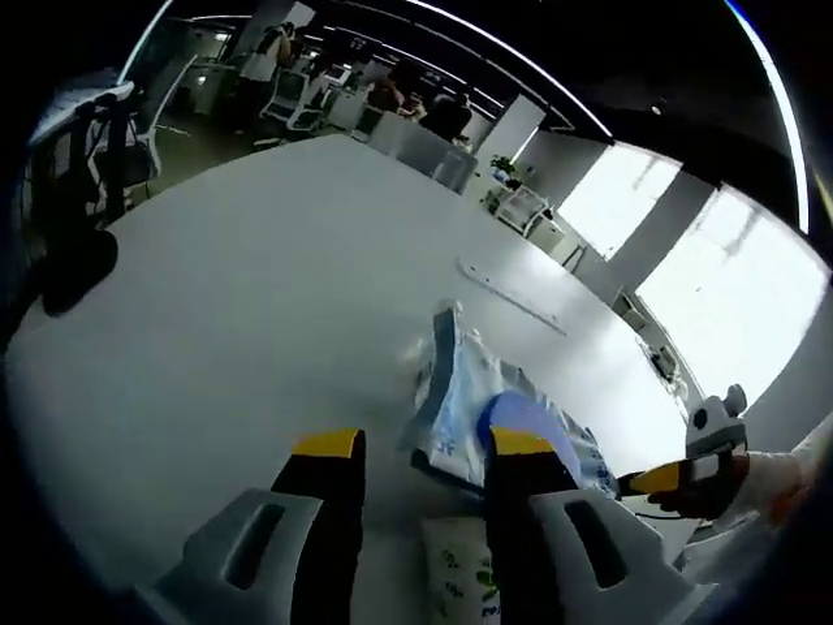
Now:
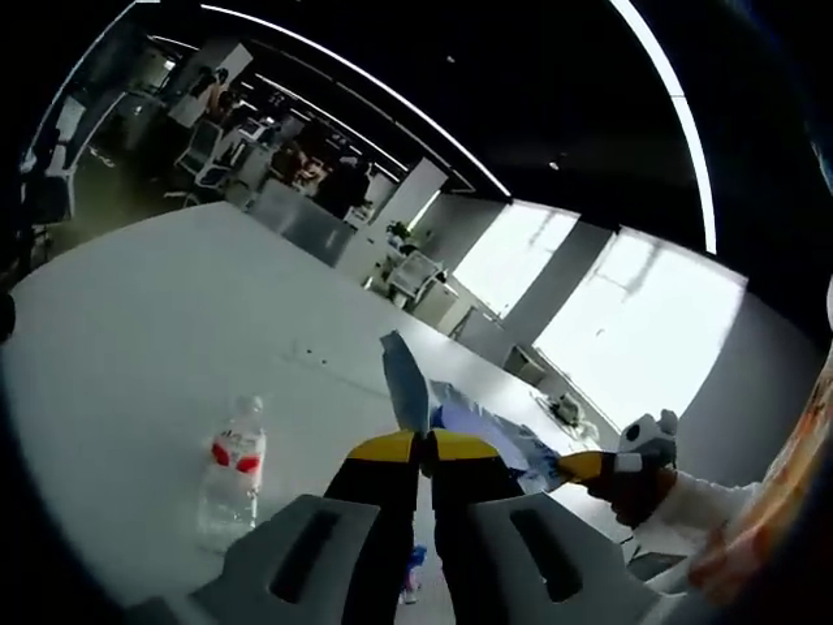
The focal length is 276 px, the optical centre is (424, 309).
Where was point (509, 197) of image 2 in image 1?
[611, 138]
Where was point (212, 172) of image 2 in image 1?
[304, 116]
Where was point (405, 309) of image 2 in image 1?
hidden
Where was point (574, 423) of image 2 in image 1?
[670, 378]
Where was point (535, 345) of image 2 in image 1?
[638, 293]
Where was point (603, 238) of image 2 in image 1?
[705, 193]
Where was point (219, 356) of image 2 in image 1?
[393, 266]
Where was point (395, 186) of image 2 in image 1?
[491, 123]
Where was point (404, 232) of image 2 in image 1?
[508, 167]
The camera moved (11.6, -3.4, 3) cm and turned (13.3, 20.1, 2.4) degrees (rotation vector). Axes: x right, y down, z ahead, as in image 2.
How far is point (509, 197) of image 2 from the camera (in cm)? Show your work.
Match in image 1: (611, 138)
Lens distortion: too large to triangulate
Depth ≈ 447.5 cm
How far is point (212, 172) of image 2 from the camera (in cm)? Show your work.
Match in image 1: (304, 116)
Lens distortion: too large to triangulate
Depth ≈ 173.2 cm
